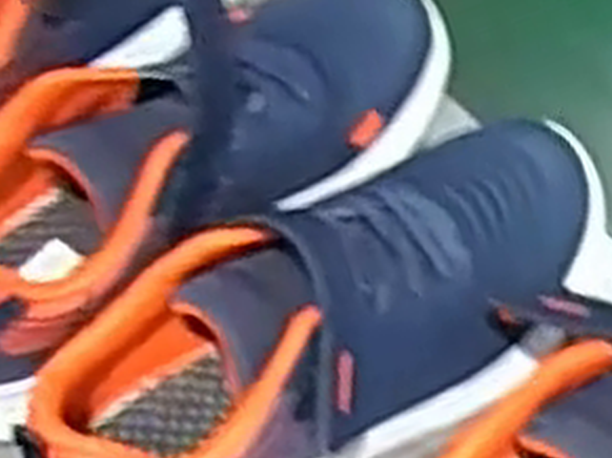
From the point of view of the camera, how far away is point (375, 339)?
1.771 feet

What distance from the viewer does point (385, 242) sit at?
22.37 inches

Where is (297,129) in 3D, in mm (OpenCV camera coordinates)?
(-3, -38, 602)

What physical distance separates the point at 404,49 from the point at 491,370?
0.139m

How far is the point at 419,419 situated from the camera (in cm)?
58.5

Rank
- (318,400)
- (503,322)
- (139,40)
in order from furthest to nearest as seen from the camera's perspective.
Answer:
1. (139,40)
2. (503,322)
3. (318,400)

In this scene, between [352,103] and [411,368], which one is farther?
[352,103]

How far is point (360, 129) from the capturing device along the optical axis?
0.620 m

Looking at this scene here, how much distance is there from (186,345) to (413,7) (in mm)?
171

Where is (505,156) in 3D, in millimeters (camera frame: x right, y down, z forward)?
(78, -28, 606)

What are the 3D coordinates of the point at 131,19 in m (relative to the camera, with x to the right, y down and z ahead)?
(-0.072, -0.087, 0.660)

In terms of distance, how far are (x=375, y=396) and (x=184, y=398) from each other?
7.7 cm

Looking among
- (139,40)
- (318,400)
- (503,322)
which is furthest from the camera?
(139,40)

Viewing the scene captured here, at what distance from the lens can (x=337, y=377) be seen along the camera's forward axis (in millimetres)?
525

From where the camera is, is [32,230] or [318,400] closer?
[318,400]

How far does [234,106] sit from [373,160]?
0.070 metres

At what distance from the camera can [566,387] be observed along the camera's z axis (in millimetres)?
522

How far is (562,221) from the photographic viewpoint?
0.604 m

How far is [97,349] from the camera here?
53.7cm

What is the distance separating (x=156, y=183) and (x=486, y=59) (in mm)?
228

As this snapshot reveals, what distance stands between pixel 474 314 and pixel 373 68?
0.116 m

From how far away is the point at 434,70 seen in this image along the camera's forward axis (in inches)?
25.26
